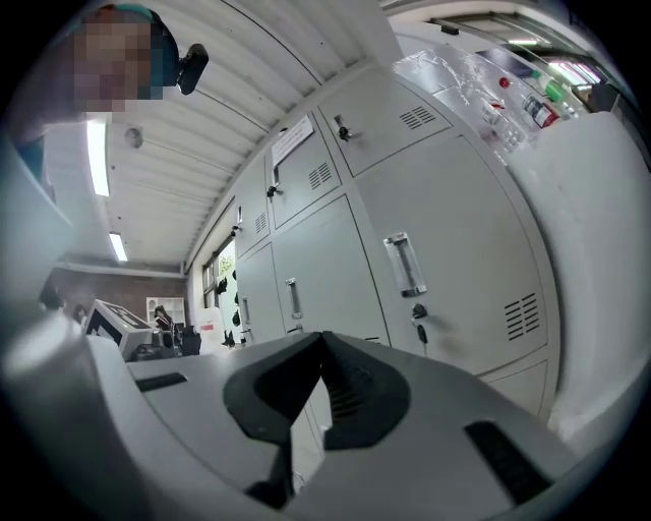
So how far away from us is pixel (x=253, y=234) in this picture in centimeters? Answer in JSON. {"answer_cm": 57.6}
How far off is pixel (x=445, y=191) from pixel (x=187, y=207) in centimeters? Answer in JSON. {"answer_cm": 303.4}
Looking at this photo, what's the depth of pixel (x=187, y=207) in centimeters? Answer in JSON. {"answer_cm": 191.1}
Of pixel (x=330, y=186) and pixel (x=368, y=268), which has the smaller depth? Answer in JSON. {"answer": "pixel (x=368, y=268)"}
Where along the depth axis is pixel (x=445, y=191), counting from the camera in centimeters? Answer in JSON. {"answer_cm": 22.4}
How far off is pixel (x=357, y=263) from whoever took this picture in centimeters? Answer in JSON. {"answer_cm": 31.4}
